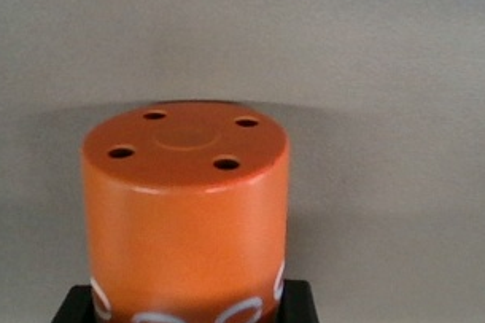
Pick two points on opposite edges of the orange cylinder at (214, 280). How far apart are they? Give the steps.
Actual size ≈ 4.1 cm
Opposite edges: (93, 280), (282, 280)
Apparent size = 282 − 93 = 189 px
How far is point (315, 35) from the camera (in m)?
0.151
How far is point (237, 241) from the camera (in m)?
0.122
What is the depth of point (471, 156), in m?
0.163
